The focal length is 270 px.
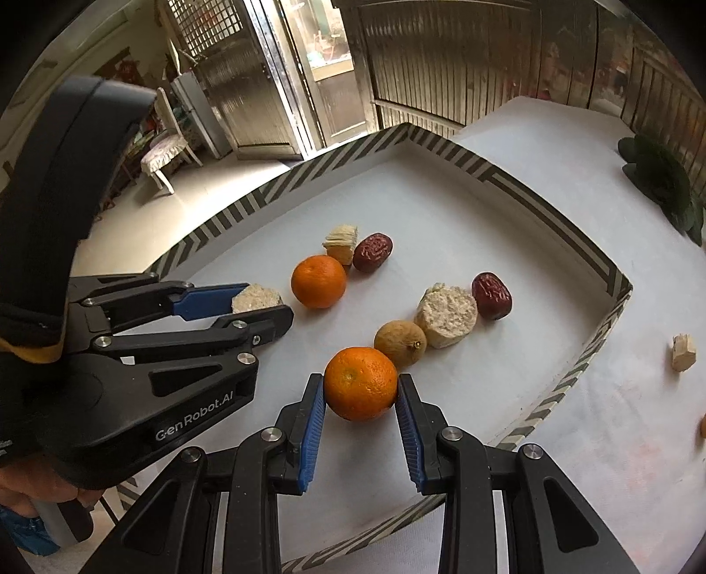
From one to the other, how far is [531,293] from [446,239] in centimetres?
6.6

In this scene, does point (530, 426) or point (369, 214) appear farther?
point (369, 214)

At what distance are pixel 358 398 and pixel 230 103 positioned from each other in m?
2.26

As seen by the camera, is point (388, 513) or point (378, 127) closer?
point (388, 513)

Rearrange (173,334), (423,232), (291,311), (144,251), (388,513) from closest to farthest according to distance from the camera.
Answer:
(173,334)
(388,513)
(291,311)
(423,232)
(144,251)

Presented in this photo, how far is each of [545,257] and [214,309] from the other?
21.3cm

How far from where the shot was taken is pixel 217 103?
1462 mm

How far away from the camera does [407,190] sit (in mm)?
198

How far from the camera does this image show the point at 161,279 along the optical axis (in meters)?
0.18

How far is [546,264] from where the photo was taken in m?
0.14

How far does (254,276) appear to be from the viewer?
185 millimetres

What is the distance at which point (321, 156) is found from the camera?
7.41 inches

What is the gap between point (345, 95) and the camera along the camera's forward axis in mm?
1445

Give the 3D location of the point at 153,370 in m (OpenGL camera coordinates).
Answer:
(-0.061, -0.017, -0.064)

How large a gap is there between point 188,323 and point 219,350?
0.353ft

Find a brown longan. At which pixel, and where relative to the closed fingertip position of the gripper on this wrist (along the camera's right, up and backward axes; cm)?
(400, 343), offset (2.0, 2.3, 0.6)

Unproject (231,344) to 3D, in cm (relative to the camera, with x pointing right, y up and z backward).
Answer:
(-4.9, -1.2, -9.9)

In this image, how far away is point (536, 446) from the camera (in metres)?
0.06
